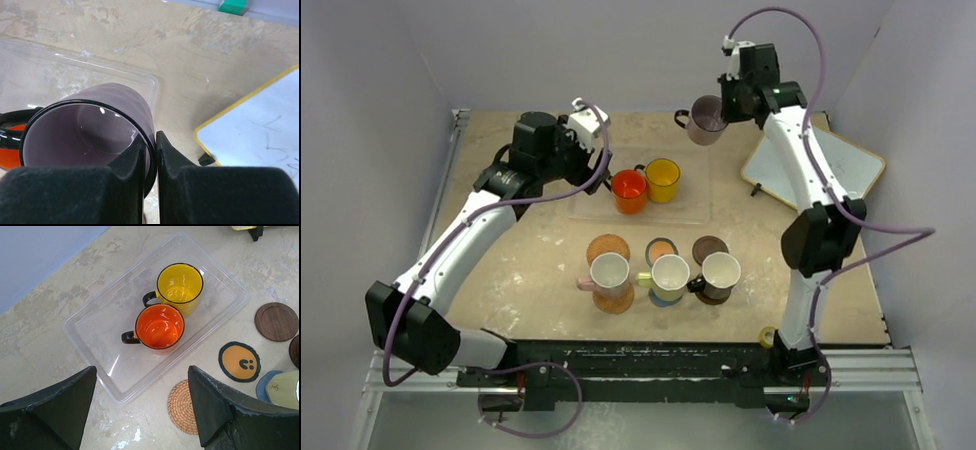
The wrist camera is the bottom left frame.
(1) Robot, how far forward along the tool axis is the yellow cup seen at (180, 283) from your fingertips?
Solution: about 285 mm
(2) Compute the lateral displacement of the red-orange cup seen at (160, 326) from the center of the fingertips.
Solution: right 29 mm
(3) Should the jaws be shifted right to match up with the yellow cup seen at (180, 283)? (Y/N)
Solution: Y
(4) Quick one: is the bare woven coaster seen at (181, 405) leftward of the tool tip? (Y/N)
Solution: N
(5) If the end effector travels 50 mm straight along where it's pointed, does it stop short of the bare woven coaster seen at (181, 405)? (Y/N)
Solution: Y
